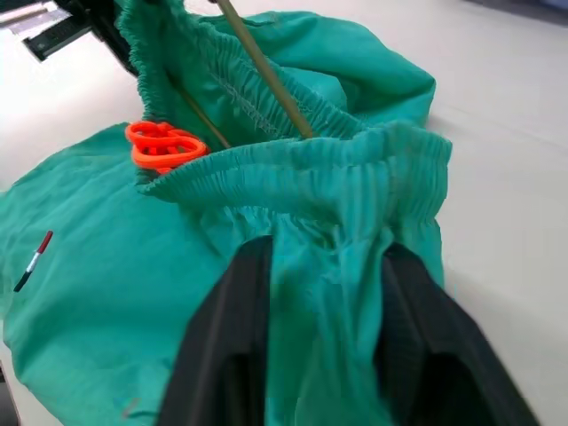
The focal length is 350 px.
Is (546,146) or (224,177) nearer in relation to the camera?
(224,177)

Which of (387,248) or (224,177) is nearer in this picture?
(387,248)

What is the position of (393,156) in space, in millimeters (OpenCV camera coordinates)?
(26, -13, 82)

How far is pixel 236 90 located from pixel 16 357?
162 millimetres

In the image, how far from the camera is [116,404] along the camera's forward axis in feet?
0.474

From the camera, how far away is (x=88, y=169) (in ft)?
0.771

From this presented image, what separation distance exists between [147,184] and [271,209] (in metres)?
0.077

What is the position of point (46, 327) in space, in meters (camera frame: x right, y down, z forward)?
(-0.107, 0.052, 0.157)

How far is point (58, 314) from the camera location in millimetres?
158

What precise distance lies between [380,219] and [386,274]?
0.58 inches

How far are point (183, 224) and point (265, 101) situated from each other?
0.070 m

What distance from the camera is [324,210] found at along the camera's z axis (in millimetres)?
93

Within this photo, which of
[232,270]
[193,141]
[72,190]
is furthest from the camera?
[72,190]

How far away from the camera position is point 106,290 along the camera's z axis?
161mm

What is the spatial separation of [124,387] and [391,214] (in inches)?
5.36

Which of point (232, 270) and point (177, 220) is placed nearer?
point (232, 270)

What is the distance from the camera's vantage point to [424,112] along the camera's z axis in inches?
10.87

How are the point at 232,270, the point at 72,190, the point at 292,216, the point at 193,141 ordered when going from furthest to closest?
1. the point at 72,190
2. the point at 193,141
3. the point at 292,216
4. the point at 232,270

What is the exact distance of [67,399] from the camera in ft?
0.489

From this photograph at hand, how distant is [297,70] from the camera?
0.289 meters

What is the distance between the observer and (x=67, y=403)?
149 millimetres

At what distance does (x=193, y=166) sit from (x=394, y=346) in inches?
3.73

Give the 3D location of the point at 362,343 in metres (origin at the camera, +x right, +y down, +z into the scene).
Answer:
(0.017, 0.027, 0.071)
